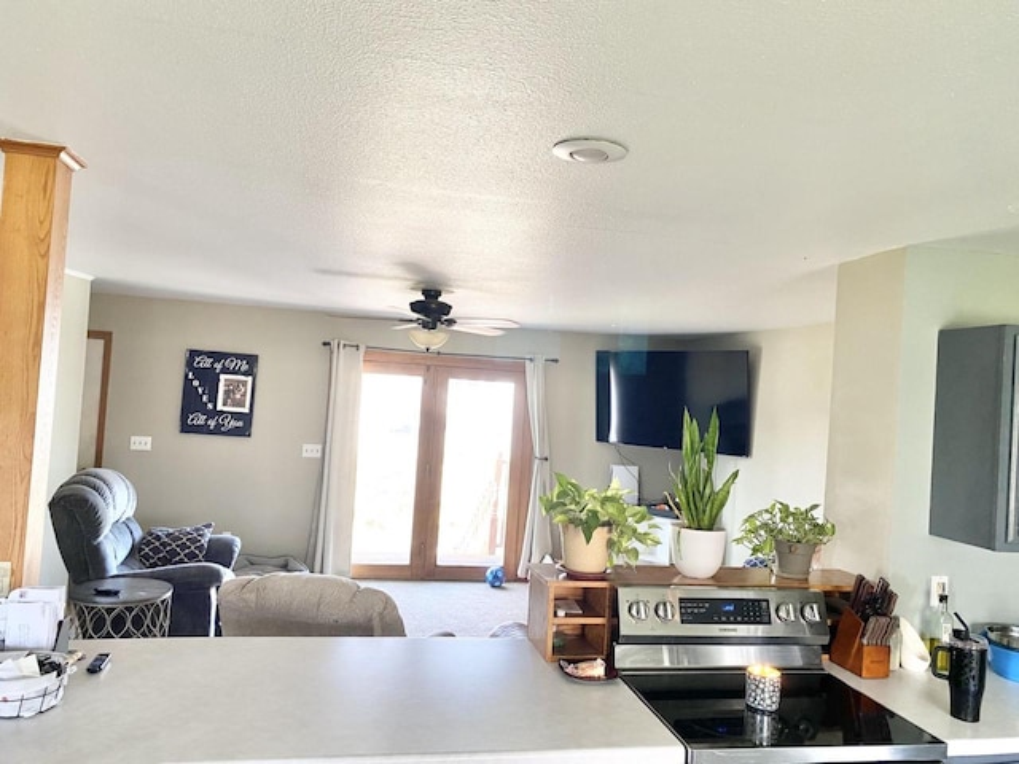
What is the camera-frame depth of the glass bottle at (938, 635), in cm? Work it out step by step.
Edge pixels: (943, 593), (933, 674)
Physical size across the view ≈ 27.5 cm
Size in the image = √((943 - 933)² + (674 - 593)²) = 82 px
Focal length ≈ 700 px
Distance = focal length × physical size / size in the image = 700 × 27.5 / 82 = 234.8 cm
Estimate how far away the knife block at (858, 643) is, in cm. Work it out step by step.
Edge pixels: (874, 615), (860, 677)
Physical size across the view ≈ 19.9 cm
Size in the image = √((874 - 860)² + (677 - 615)²) = 64 px
Distance = focal length × physical size / size in the image = 700 × 19.9 / 64 = 217.7 cm
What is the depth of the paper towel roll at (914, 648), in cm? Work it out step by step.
Edge pixels: (905, 618), (907, 670)
Physical size across the view ≈ 16.6 cm
Size in the image = √((907 - 905)² + (670 - 618)²) = 52 px
Distance = focal length × physical size / size in the image = 700 × 16.6 / 52 = 223.5 cm
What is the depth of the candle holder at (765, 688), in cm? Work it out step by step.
Edge pixels: (764, 664), (764, 713)
Physical size across the view ≈ 13.1 cm
Size in the image = 713 - 664 = 49 px
Distance = focal length × physical size / size in the image = 700 × 13.1 / 49 = 187.1 cm
